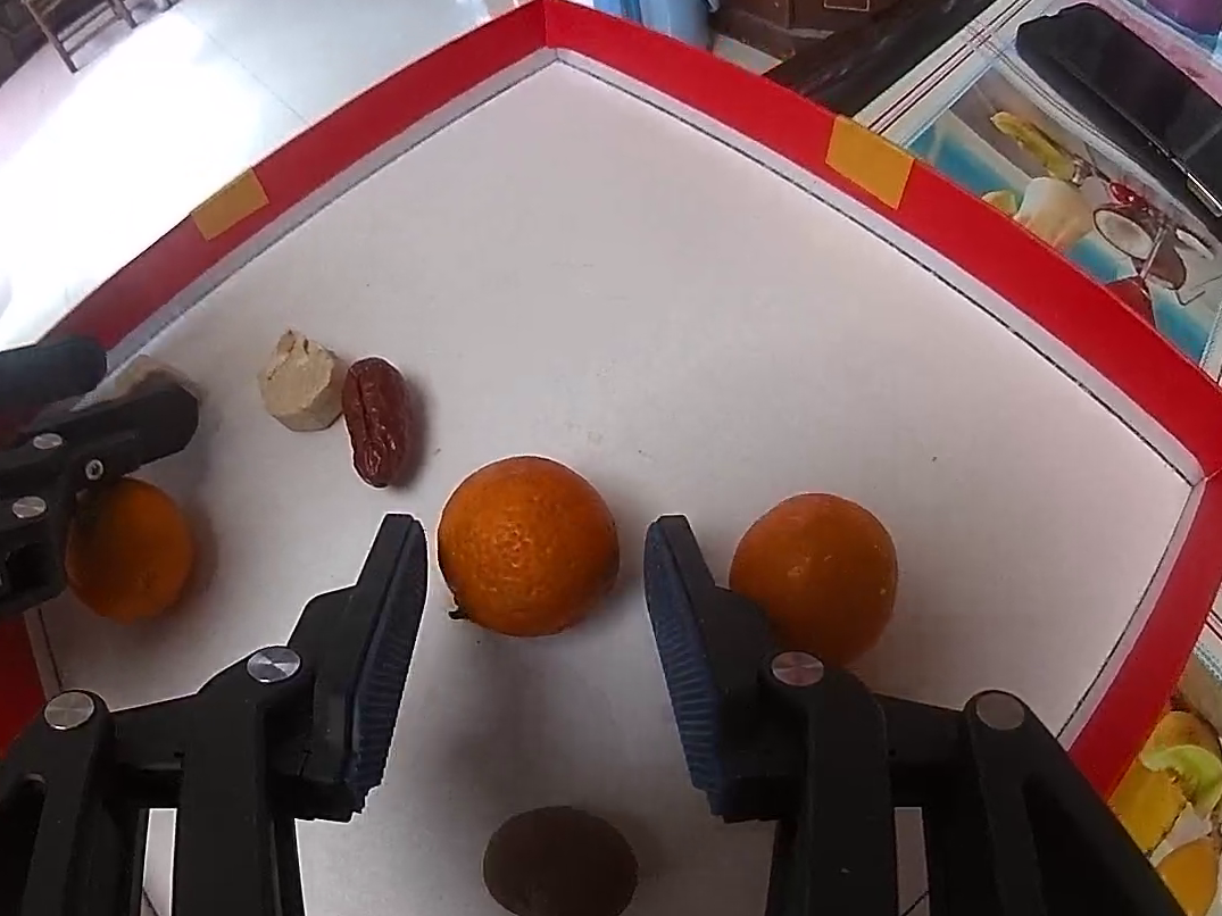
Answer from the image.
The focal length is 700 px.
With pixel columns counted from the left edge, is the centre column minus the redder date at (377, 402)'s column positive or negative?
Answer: positive
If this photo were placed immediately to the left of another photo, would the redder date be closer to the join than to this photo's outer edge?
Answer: no
